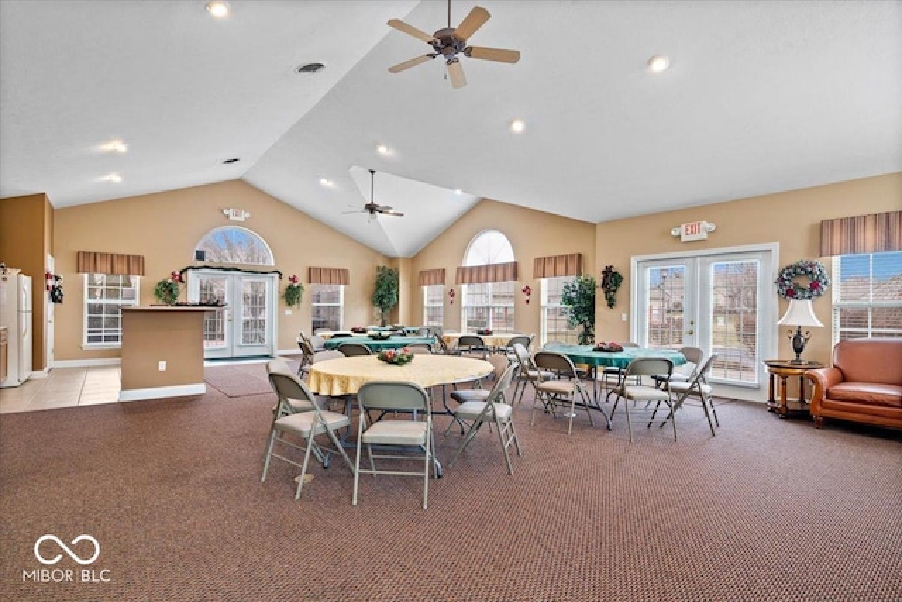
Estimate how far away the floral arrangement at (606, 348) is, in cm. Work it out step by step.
Edges: (592, 349), (624, 349)
Actual size ≈ 33.9 cm
Size in the image = 624 - 592 = 32 px
Focal length ≈ 440 px
Distance = focal length * actual size / size in the image = 440 * 33.9 / 32 = 466.1 cm
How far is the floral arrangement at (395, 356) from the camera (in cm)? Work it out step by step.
Edges: (377, 358), (414, 356)
Actual size ≈ 29.4 cm
Size in the image = sqrt((414 - 377)^2 + (358 - 356)^2) = 37 px
Distance = focal length * actual size / size in the image = 440 * 29.4 / 37 = 349.6 cm
